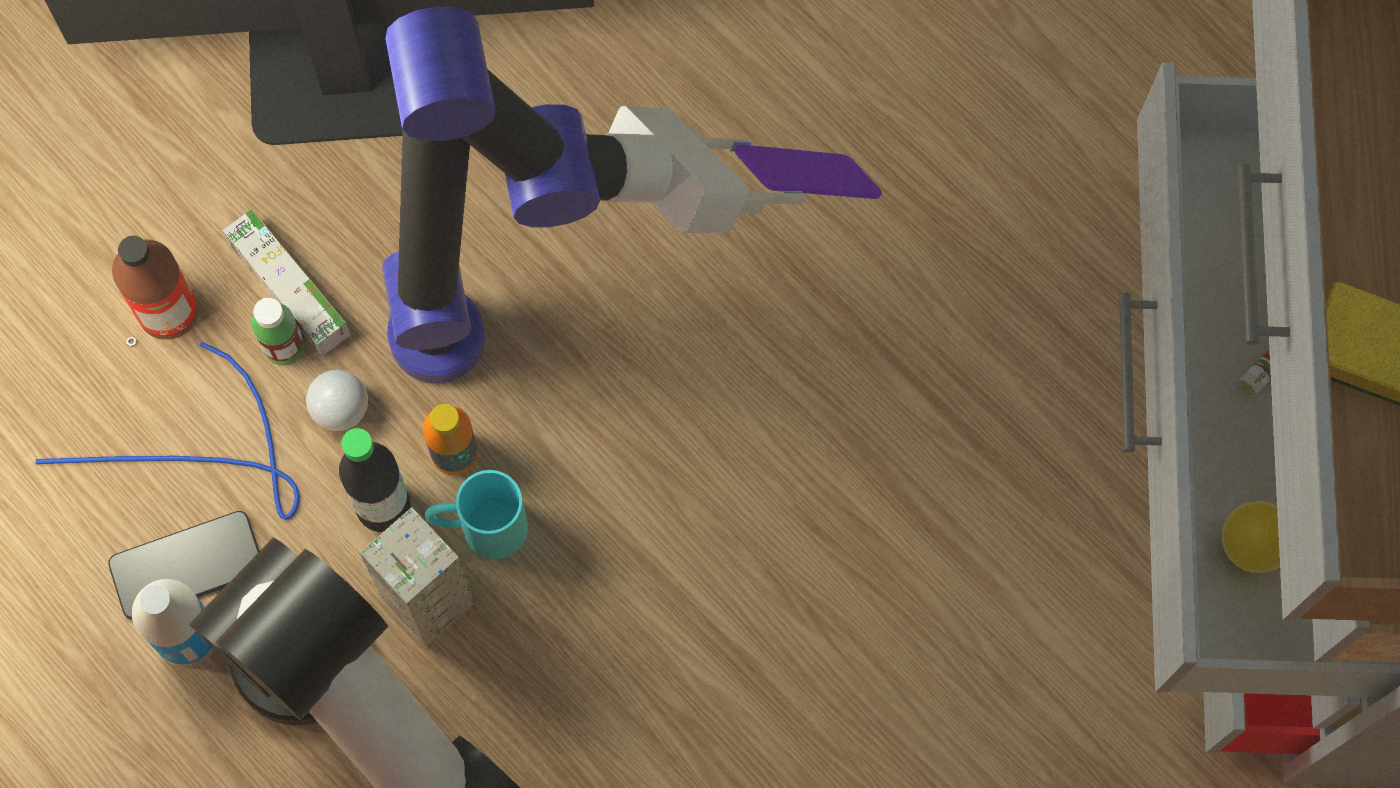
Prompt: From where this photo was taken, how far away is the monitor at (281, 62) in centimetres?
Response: 274

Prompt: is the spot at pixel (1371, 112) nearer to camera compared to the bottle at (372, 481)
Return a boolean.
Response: true

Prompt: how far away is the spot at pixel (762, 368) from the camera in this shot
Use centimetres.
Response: 264

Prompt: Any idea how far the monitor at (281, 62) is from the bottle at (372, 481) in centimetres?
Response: 59

